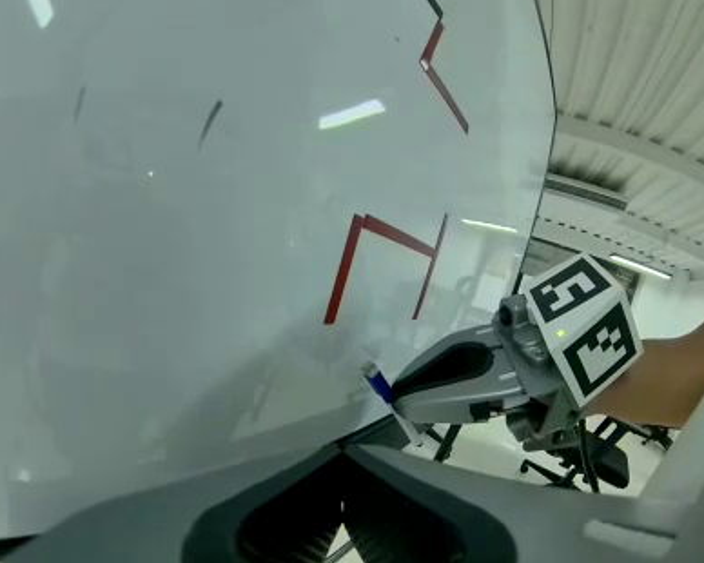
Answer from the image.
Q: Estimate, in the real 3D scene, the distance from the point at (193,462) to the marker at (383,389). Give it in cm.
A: 15.2 centimeters
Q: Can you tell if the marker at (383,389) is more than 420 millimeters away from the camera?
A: no
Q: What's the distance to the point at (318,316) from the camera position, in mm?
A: 189 millimeters
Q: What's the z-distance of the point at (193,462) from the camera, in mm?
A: 135 millimeters
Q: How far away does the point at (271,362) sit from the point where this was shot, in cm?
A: 16.7 centimeters
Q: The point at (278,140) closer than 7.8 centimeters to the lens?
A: no
